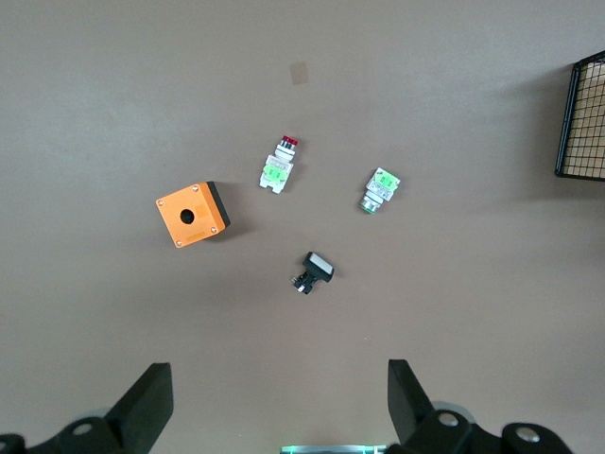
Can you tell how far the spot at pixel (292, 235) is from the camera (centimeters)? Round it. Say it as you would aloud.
fifty-nine centimetres
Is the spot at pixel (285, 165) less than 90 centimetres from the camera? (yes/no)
yes
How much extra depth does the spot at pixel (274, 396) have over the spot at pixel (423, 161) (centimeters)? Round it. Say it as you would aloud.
eleven centimetres
